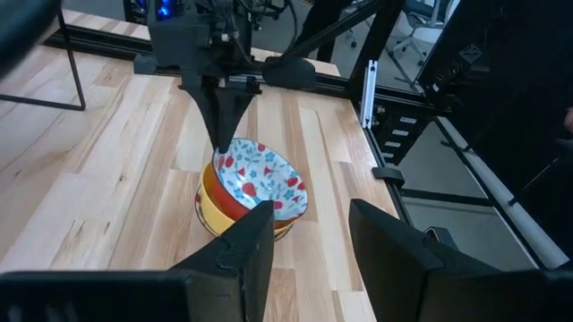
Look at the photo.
Operator: Identify whether the bowls at pixel (255, 182) is left or right of the gripper in the image. Use a full sentence.
Robot: The bowls at pixel (255, 182) lie to the gripper's left.
Operator: Along the approach axis, how far is the bowls at pixel (255, 182) ahead of the jaws? Use a full sentence.
Robot: The approach depth from the fingertips to the bowls at pixel (255, 182) is about 244 mm.
